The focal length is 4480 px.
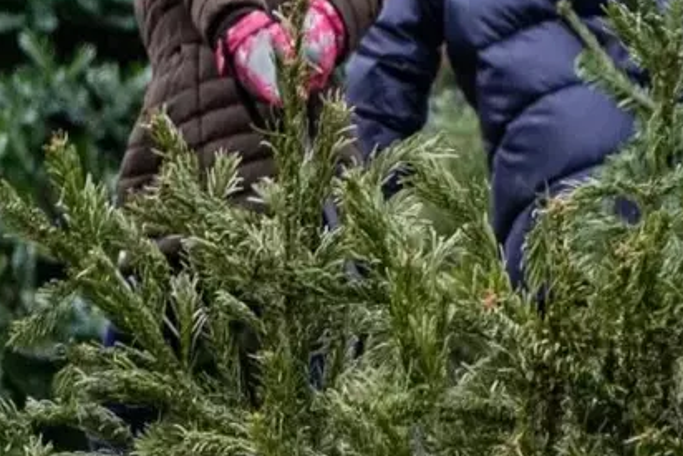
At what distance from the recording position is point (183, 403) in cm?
414

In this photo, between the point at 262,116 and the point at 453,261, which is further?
the point at 262,116

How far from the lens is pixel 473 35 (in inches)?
316

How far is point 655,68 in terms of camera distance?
4.25 meters

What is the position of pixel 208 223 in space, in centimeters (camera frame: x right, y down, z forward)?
(-12, 0, 416)

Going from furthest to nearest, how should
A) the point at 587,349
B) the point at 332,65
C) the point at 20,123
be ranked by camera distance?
the point at 20,123 > the point at 332,65 > the point at 587,349

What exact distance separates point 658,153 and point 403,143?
0.25m

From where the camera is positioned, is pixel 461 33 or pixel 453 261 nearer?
pixel 453 261

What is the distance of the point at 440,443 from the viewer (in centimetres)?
391

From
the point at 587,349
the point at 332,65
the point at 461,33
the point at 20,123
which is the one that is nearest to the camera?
the point at 587,349

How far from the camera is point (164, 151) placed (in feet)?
14.1

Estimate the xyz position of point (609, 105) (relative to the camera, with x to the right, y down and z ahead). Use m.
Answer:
(0.47, -0.21, 7.85)

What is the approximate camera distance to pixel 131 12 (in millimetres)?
10848

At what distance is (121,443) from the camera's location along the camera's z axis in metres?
4.51

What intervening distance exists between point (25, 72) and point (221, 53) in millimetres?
4431

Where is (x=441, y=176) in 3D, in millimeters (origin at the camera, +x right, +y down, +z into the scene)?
(92, -47, 4110)

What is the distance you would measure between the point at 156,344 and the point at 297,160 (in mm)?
216

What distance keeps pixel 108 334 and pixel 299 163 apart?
3066mm

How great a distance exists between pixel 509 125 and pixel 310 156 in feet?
12.5

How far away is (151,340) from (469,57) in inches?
158

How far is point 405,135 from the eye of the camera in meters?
8.22

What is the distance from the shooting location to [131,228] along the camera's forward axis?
14.0ft

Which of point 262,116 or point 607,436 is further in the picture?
point 262,116
